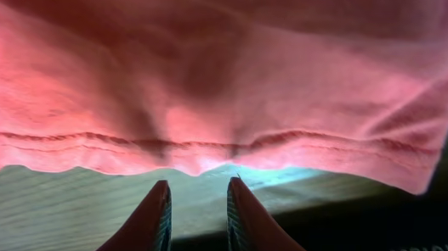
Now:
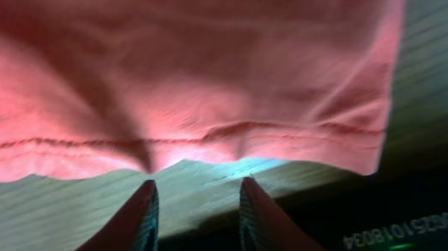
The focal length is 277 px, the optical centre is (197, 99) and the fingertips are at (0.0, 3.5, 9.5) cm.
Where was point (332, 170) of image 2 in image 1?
[374, 183]
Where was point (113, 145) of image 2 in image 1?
[162, 145]
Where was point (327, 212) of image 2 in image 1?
[362, 226]
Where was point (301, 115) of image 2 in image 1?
[354, 128]
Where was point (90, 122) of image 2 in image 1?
[143, 122]
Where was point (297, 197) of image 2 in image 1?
[330, 207]
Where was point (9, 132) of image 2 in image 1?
[65, 126]
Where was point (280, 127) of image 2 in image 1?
[328, 139]
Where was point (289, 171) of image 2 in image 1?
[328, 182]
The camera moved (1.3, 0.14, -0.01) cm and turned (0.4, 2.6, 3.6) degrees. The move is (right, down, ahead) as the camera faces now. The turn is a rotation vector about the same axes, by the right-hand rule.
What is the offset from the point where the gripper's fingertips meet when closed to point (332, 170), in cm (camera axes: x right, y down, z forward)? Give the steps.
Match in image 1: (374, 183)
Lens distortion: small
Without the rotation = (374, 183) rotated by (-0.4, -2.6, -3.6) degrees = (362, 172)
Shift in x = 362 − 332 = 30 px
Pixels from centre = 362 − 197 = 165 px
Depth = (focal length × move right − pixels from centre × move ahead) ÷ shift = (277 × 1.3 − 165 × (-0.01)) ÷ 30 = (360.1 − (-1.65)) ÷ 30 = 361.75 ÷ 30 = 12.1 cm
Right of the camera = (x − centre x) × depth ÷ focal length = (332 − 197) × 12.1 ÷ 277 = 5.9 cm
Down from the camera = (y − centre y) × depth ÷ focal length = (170 − 99) × 12.1 ÷ 277 = 3.1 cm
From the fingertips = (right, down, depth) − fingertips = (5.9, 3.1, 12.1) − (0.0, 3.5, 9.5) = (5.9, -0.4, 2.6) cm
Between the fingers? no
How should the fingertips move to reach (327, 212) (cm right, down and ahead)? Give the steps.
Match in image 1: (362, 226)
Lens distortion: small
Without the rotation = (362, 226) rotated by (-0.4, -2.6, -3.6) degrees = (353, 215)
Shift in x = 353 − 327 = 26 px
Pixels from centre = 353 − 197 = 156 px
Depth = (focal length × move right − pixels from centre × move ahead) ÷ shift = (277 × 1.3 − 156 × (-0.01)) ÷ 26 = (360.1 − (-1.56)) ÷ 26 = 361.66 ÷ 26 = 13.9 cm
Right of the camera = (x − centre x) × depth ÷ focal length = (327 − 197) × 13.9 ÷ 277 = 6.5 cm
Down from the camera = (y − centre y) × depth ÷ focal length = (212 − 99) × 13.9 ÷ 277 = 5.7 cm
From the fingertips = (right, down, depth) − fingertips = (6.5, 5.7, 13.9) − (0.0, 3.5, 9.5) = (6.5, 2.2, 4.4) cm
Between the fingers? no
